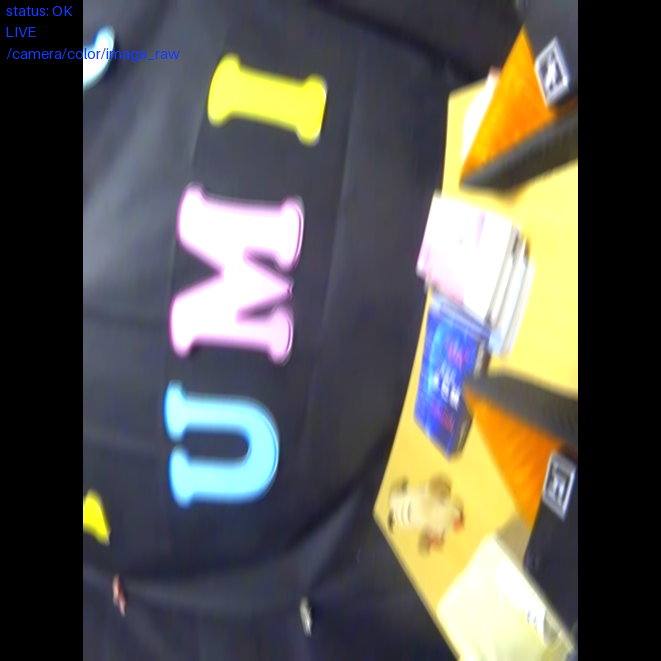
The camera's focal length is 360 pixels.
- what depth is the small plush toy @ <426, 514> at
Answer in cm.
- 68.3 cm
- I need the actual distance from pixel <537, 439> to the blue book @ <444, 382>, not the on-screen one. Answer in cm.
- 60.4 cm
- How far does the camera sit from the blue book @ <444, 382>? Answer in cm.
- 66.0 cm
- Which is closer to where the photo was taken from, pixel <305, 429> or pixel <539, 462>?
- pixel <539, 462>
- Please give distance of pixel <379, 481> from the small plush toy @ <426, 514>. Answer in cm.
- 43.1 cm
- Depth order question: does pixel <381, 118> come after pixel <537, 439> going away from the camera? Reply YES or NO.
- YES
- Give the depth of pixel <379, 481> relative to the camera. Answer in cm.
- 110.0 cm
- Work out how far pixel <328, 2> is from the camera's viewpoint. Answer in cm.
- 65.3 cm
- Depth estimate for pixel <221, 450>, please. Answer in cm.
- 86.0 cm
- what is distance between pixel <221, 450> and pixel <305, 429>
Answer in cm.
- 25.9 cm
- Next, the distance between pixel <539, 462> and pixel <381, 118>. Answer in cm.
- 90.9 cm
